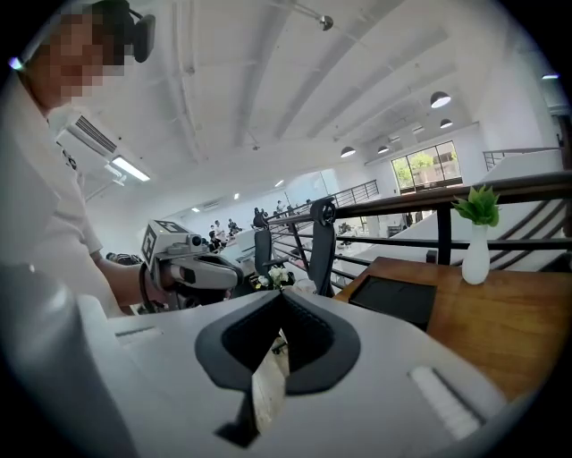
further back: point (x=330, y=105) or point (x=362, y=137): Point (x=362, y=137)
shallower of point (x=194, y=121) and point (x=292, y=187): Point (x=194, y=121)
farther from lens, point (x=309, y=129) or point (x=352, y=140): Point (x=352, y=140)
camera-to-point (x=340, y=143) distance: 5.56 meters
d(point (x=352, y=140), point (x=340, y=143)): 0.84 meters
